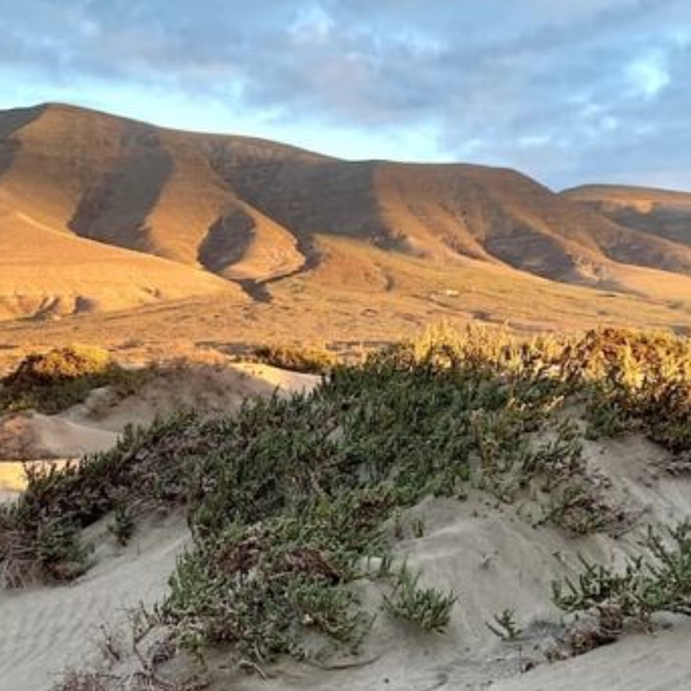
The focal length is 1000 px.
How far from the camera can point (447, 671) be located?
17.1 ft

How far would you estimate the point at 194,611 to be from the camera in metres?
5.44

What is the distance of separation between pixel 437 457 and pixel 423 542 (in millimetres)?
972

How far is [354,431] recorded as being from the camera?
319 inches

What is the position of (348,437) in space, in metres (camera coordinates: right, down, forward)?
(0.02, 0.74, 8.08)

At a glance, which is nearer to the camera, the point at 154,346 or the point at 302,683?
the point at 302,683

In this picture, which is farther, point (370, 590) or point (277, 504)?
point (277, 504)

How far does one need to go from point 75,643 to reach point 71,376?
18.2 m

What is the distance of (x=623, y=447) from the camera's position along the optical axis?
8.18 m

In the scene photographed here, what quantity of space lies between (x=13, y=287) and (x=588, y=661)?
75660mm

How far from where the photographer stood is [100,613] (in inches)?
266

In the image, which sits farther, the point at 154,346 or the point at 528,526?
the point at 154,346

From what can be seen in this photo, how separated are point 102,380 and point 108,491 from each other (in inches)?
605

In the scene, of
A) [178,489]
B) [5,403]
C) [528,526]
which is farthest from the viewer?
[5,403]

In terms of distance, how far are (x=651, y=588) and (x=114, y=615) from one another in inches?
146

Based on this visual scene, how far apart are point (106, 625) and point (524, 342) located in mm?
5316

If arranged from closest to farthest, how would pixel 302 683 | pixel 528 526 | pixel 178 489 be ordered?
1. pixel 302 683
2. pixel 528 526
3. pixel 178 489

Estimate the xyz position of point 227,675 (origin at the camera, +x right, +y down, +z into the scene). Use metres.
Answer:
(-0.61, 1.70, 5.18)

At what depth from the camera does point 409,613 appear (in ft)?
18.3

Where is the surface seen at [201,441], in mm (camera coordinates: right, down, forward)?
(-1277, 847, 8748)

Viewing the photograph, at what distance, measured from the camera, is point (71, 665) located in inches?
236

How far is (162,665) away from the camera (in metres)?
5.30

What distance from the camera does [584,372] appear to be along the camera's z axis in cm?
886
